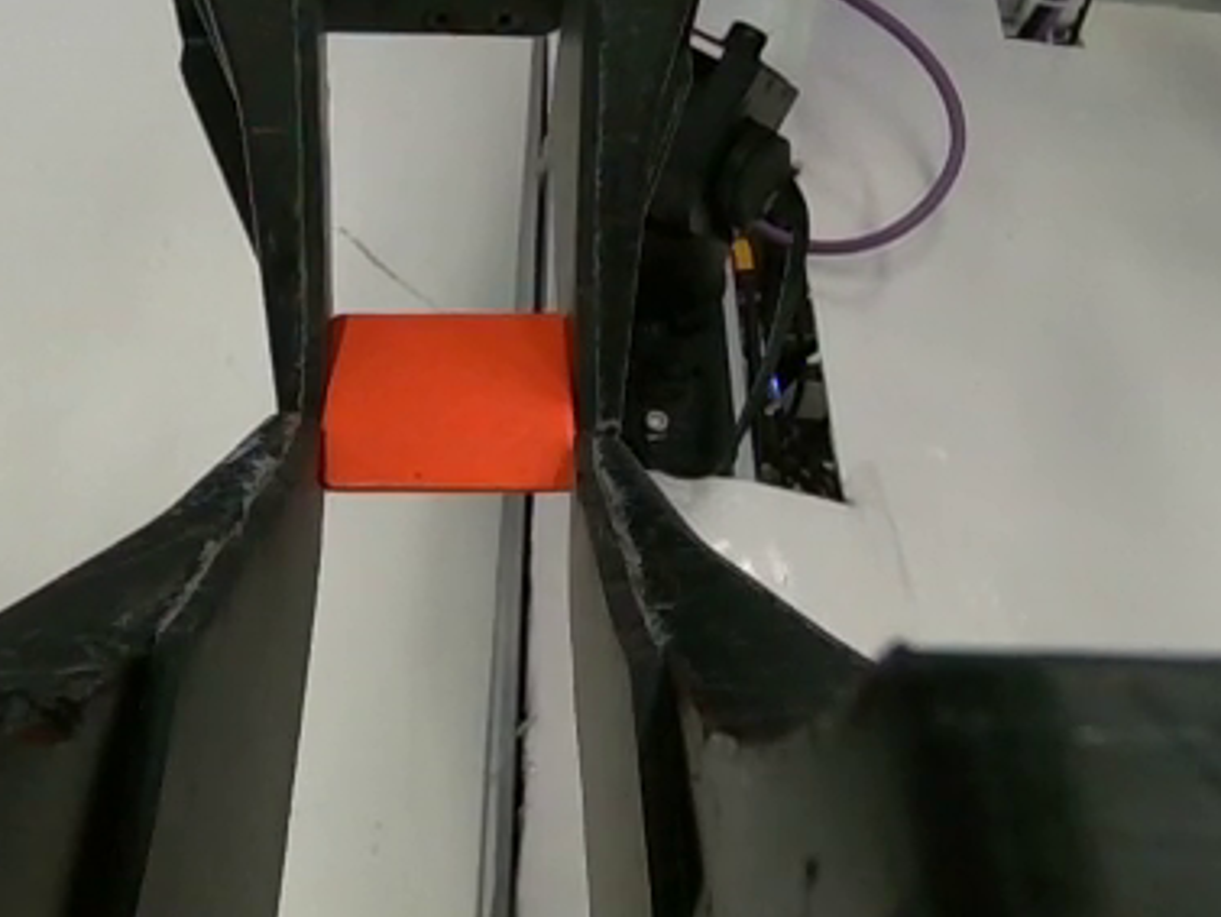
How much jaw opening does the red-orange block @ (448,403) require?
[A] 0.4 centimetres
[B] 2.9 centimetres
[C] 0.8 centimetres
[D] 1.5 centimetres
[B]
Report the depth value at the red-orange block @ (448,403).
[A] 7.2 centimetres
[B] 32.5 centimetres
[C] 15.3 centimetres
[C]
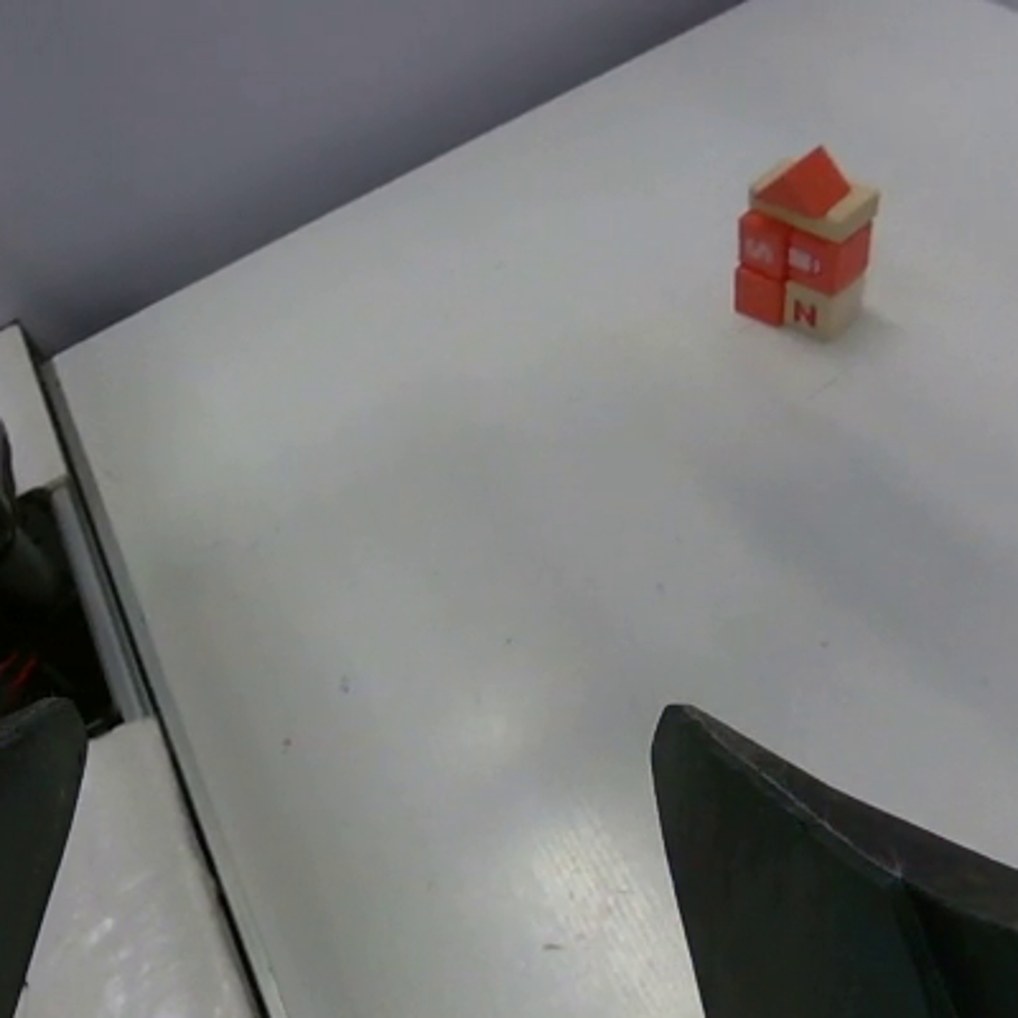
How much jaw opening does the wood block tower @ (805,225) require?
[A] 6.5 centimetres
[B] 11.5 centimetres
[A]
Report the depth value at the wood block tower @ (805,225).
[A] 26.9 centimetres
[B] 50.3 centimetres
[B]
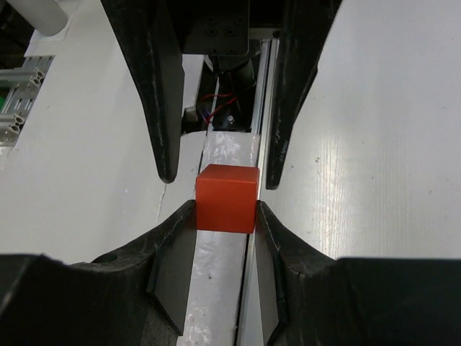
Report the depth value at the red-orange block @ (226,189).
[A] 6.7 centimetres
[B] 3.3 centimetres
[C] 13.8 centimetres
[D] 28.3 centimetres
[C]
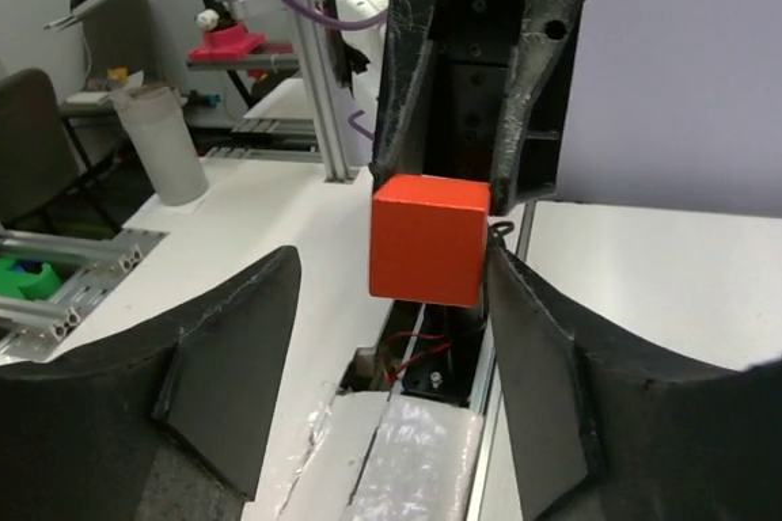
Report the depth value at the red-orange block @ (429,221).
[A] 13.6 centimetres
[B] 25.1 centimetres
[A]
